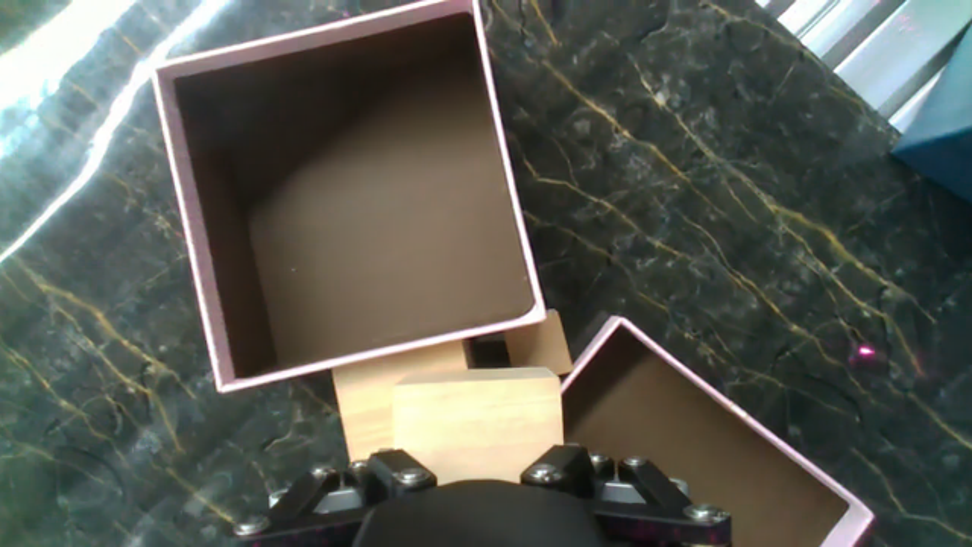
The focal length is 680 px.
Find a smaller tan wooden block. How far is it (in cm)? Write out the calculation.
Position in the image: (535, 341)
Opposite edges: (509, 356), (566, 339)
Size in the image = sqrt((566 - 509)**2 + (356 - 339)**2) = 59 px
True size ~ 2.9 cm
Distance = focal length * true size / size in the image = 680 * 2.9 / 59 = 33.4 cm
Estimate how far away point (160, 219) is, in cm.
36.9
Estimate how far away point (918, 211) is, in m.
0.36
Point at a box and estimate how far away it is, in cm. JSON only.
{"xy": [356, 233], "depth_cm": 36.4}
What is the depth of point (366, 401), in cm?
30.7
